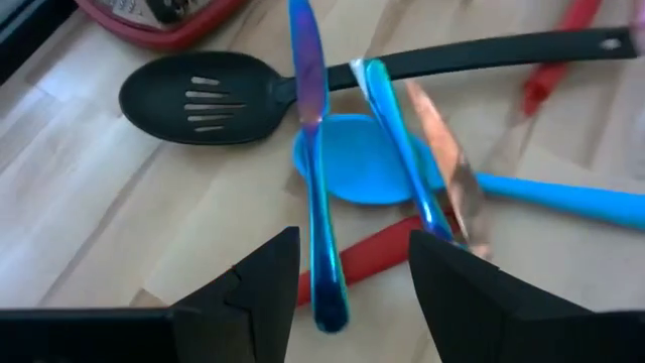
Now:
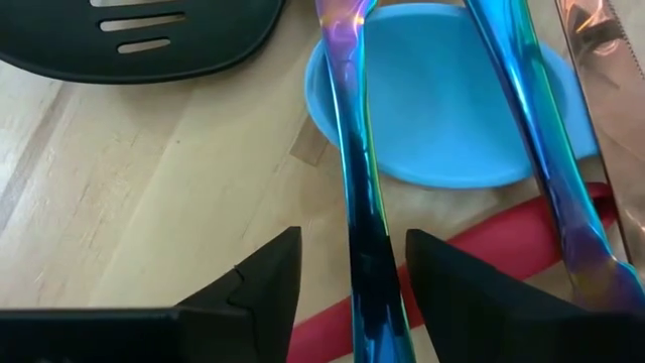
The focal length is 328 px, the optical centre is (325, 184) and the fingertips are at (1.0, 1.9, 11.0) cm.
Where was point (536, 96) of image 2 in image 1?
[412, 159]
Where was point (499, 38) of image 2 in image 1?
[393, 131]
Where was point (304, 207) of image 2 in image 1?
[288, 219]
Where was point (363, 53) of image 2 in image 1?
[321, 137]
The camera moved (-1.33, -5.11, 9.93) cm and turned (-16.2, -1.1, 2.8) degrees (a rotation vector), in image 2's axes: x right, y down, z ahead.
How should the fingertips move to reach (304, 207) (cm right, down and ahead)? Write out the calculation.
In image 1: (288, 219)
Lens distortion: small
With the camera's turn undone = (288, 219) rotated by (16.2, 1.1, -2.8) degrees = (294, 127)
Parallax in y = 127 - 207 = -80 px
Pixels from centre = 127 - 184 = -57 px
Depth = (focal length * move down - pixels from centre * move ahead) / parallax = (328 * (-5.11) - (-57) * 9.93) / (-80) = (-1676.08 - (-566.01)) / (-80) = -1110.07 / (-80) = 13.9 cm
Right of the camera = (x - centre x) * depth / focal length = (304 - 325) * 13.9 / 328 = -0.9 cm
Down from the camera = (y - centre y) * depth / focal length = (207 - 184) * 13.9 / 328 = 1.0 cm
From the fingertips = (right, down, depth) - fingertips = (-0.9, 1.0, 13.9) - (1.0, 1.9, 11.0) = (-1.9, -0.9, 2.9) cm
Would the fingertips close on that exact spot? no
